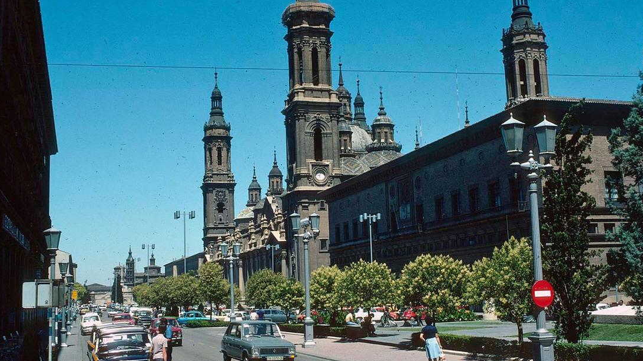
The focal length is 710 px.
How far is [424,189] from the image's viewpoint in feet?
231

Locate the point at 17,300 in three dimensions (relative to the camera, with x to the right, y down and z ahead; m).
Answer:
(-18.68, 7.41, 43.21)

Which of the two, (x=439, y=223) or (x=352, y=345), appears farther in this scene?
(x=439, y=223)

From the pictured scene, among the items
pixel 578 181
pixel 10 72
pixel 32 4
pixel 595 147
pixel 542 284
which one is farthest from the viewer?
pixel 595 147

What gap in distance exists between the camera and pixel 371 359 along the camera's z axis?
2815 centimetres

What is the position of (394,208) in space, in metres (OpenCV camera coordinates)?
(7.98, 3.05, 77.10)

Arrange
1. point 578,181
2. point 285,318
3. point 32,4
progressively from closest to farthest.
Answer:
point 578,181
point 32,4
point 285,318

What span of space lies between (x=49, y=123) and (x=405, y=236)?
38285mm

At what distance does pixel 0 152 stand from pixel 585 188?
38.7m

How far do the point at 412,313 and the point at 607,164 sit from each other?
61.5 ft

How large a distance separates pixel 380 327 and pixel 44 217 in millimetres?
36300

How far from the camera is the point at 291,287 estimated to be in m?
63.2

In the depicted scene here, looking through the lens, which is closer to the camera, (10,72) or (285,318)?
(10,72)

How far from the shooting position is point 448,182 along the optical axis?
6567 centimetres

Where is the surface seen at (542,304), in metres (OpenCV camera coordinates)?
(5.31, 2.98, 17.07)

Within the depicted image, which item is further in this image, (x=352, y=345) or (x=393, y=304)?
(x=393, y=304)

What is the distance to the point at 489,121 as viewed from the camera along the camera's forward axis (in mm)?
57644

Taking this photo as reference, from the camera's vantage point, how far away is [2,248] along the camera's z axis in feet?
113

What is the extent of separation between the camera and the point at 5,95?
3053 cm

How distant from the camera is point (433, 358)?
2220 centimetres

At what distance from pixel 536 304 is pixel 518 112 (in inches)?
1559

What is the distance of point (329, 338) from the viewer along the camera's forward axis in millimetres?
41563

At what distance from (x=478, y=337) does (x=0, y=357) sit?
18550mm
